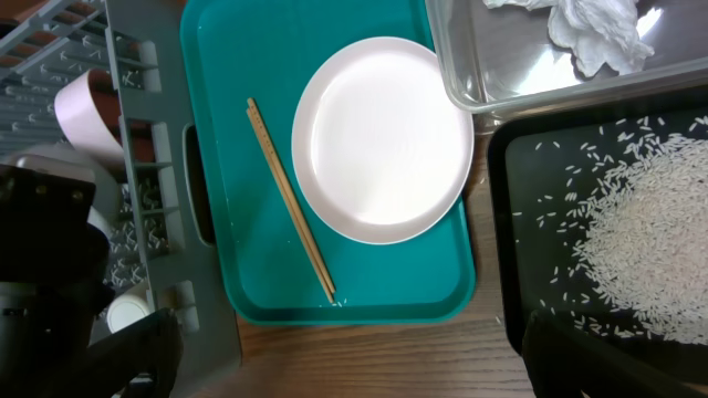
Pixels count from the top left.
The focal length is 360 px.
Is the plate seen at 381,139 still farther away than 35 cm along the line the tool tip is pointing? Nope
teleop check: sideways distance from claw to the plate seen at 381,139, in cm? 3 cm right
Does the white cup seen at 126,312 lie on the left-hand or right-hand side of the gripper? Left
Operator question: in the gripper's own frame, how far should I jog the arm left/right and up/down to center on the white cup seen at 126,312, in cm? 25 cm left, 21 cm down
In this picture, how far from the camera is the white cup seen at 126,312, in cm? 39 cm
